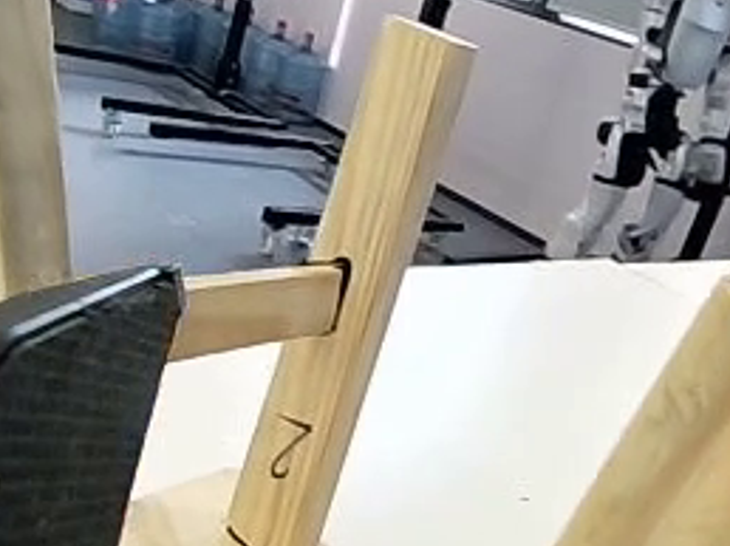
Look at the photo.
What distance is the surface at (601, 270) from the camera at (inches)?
34.3 in

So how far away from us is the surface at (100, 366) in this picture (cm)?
8.5 cm

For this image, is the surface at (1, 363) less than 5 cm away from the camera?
no

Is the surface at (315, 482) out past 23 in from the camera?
no

